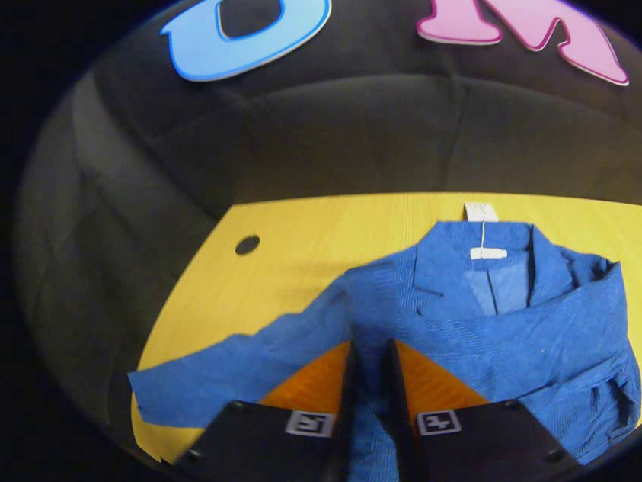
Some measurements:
The scene depth at the surface at (234, 344) is 0.29 m.
The real-world distance between the surface at (544, 200) and the surface at (346, 268) is approximately 0.42 m.
The surface at (384, 265) has a depth from the camera of 0.32 m.
From the viewpoint of this photo, the surface at (314, 167) is 0.46 m away.
The surface at (384, 265) and the surface at (234, 344) are 0.24 m apart.
In the comparison between the surface at (368, 77) and the surface at (247, 87), the closer to the camera is the surface at (368, 77).
